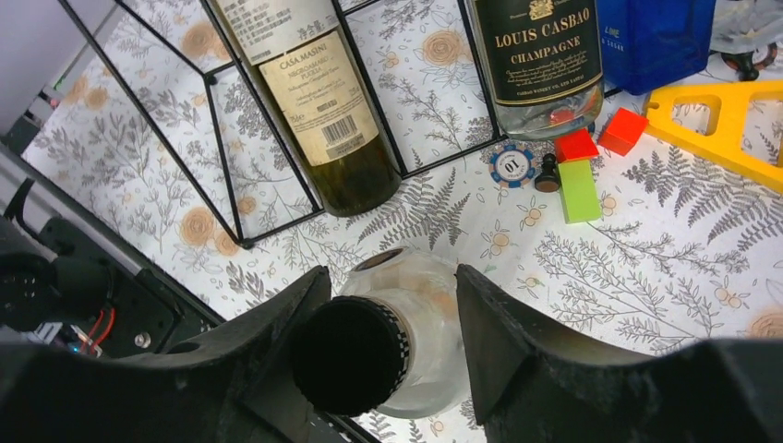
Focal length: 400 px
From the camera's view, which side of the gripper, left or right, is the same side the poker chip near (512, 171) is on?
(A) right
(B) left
A
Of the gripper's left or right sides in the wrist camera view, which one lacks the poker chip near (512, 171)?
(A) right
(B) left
B
